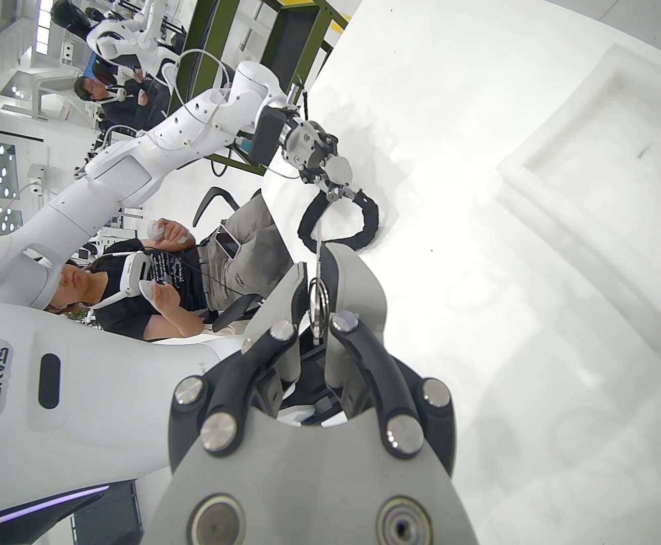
Input: Can you tell how far point (556, 444) is from the camera?
A) 406 millimetres B) 246 millimetres
Output: B)
Input: Which object lies further away from the lens, point (90, 127) or point (175, 131)?
A) point (175, 131) B) point (90, 127)
Output: B)
Input: Which is closest to the camera between point (542, 238) and point (415, 329)?
A) point (415, 329) B) point (542, 238)
Output: B)
Input: Which one's further back, point (492, 436) or point (391, 183)?
A) point (492, 436) B) point (391, 183)
Output: B)
Input: How far is point (175, 131) located from point (391, 183)?
A) 385 millimetres B) 203 millimetres C) 731 millimetres
Output: A)
Input: I need the actual distance from point (415, 329) to point (542, 238), not the on-screen one.
A) 330 millimetres B) 204 millimetres
Output: B)
Input: Not the pixel distance, the real one: how far is point (90, 127) from point (556, 444)?
A) 12546 millimetres B) 6243 millimetres C) 3106 millimetres
Output: B)
